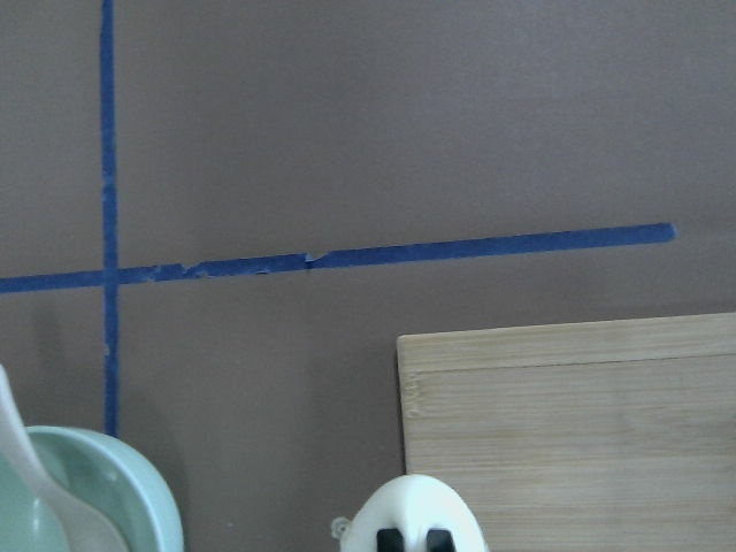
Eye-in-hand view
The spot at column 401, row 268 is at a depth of 11.9 inches.
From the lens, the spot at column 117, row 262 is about 13.1 inches away.
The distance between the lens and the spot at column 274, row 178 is 12.6 inches.
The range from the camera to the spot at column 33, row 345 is 13.2 inches.
